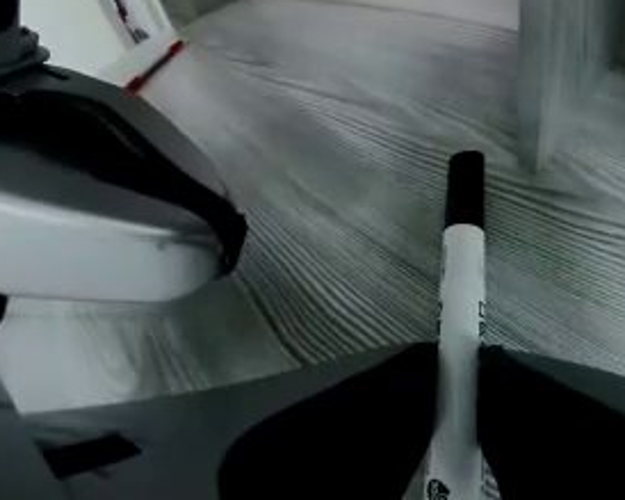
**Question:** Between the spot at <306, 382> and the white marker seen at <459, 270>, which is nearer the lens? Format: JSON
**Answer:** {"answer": "spot at <306, 382>"}

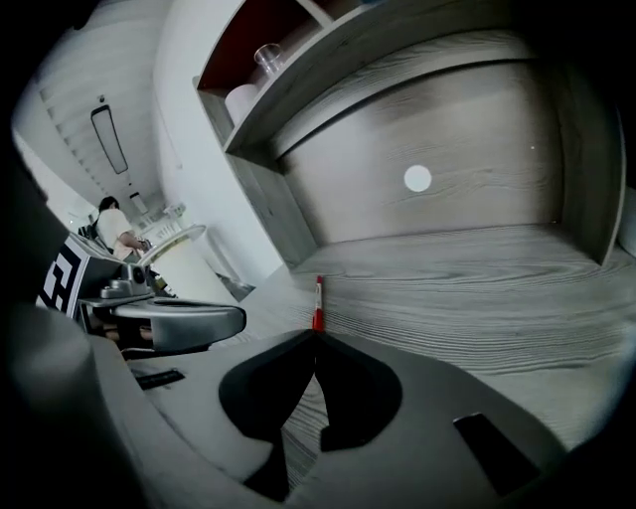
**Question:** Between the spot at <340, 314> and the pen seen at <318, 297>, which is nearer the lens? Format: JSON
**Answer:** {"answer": "spot at <340, 314>"}

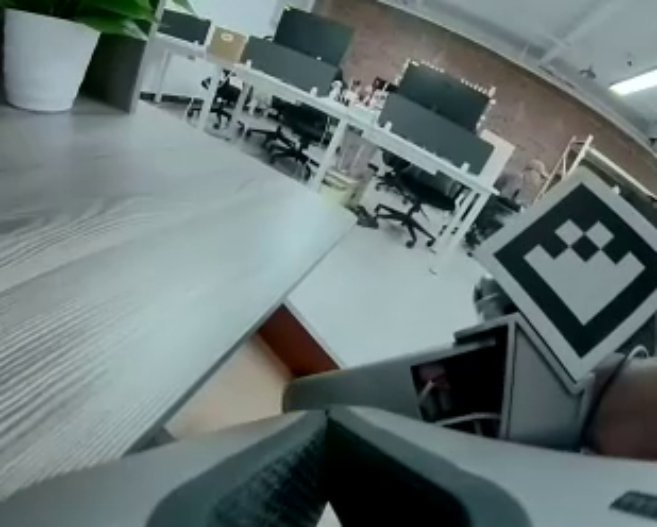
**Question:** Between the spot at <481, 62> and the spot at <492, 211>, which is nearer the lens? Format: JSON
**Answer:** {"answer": "spot at <492, 211>"}

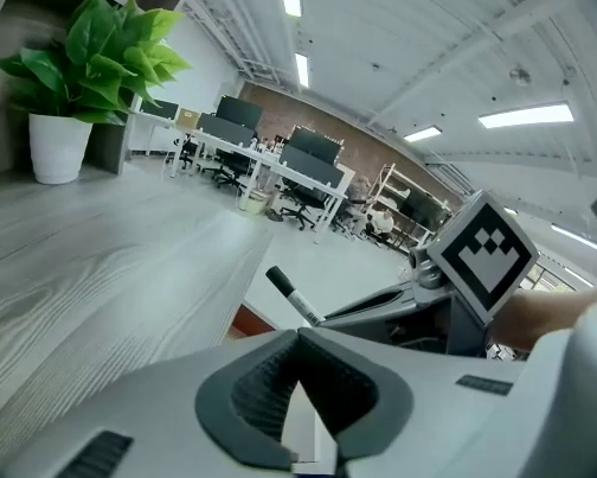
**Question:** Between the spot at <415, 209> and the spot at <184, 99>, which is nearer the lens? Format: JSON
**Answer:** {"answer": "spot at <184, 99>"}

